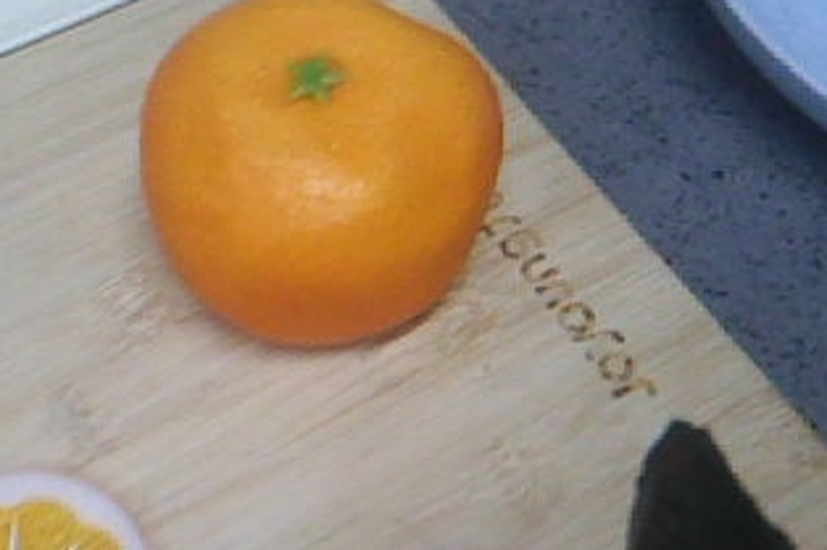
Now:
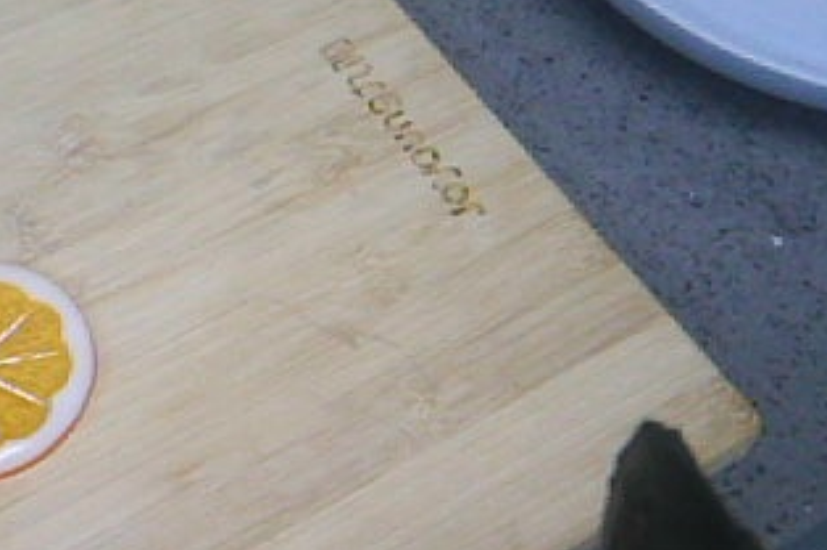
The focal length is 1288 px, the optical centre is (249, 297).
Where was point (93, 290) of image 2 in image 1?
[160, 506]
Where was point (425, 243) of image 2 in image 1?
[582, 440]
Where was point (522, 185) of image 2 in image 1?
[705, 359]
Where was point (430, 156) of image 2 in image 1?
[582, 315]
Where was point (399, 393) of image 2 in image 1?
out of view
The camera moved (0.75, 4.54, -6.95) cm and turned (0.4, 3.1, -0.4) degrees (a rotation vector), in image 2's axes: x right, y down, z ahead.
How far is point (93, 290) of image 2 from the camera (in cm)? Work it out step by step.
In image 1: (160, 506)
Lens distortion: small
With the camera's turn undone = (160, 506) rotated by (-0.4, -3.1, 0.4) degrees = (88, 515)
Shift in y = 515 - 290 = 225 px
Pixels from centre = 515 - 297 = 218 px
Depth = (focal length * move down - pixels from centre * move ahead) / shift = (1288 * 4.54 - 218 * (-6.95)) / 225 = (5847.52 - (-1515.1)) / 225 = 7362.62 / 225 = 32.7 cm
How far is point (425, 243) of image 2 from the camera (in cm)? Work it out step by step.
In image 1: (582, 440)
Lens distortion: small
With the camera's turn undone = (582, 440) rotated by (-0.4, -3.1, 0.4) degrees = (508, 449)
Shift in y = 449 - 243 = 206 px
Pixels from centre = 449 - 297 = 152 px
Depth = (focal length * move down - pixels from centre * move ahead) / shift = (1288 * 4.54 - 152 * (-6.95)) / 206 = (5847.52 - (-1056.4)) / 206 = 6903.92 / 206 = 33.5 cm
